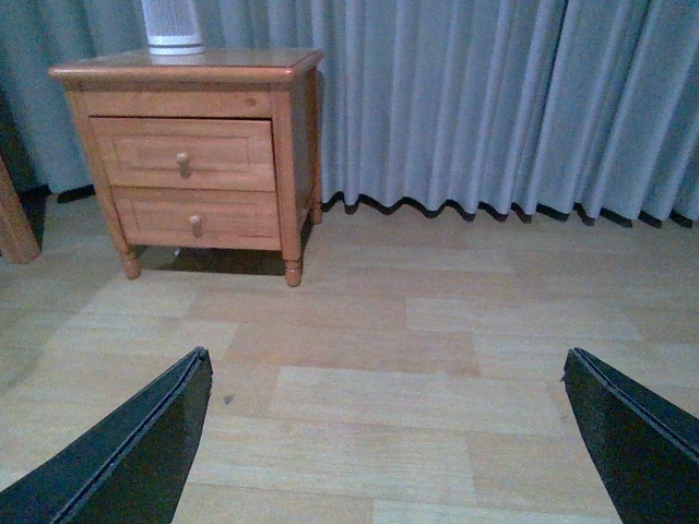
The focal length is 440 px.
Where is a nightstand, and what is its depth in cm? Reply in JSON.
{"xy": [202, 152], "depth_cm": 85.6}
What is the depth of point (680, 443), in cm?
7.1
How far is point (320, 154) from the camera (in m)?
1.146
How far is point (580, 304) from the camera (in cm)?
102.5
